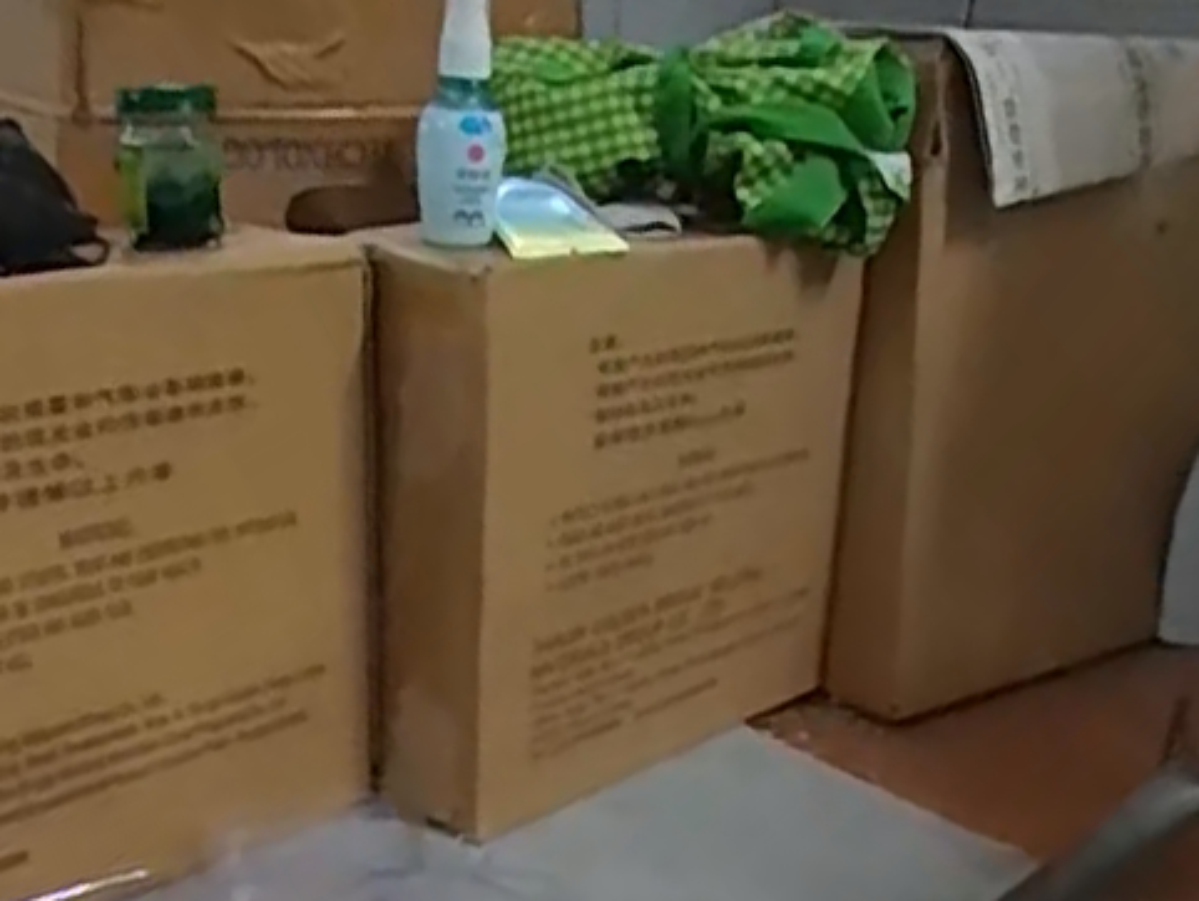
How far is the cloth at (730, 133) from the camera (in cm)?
78.9
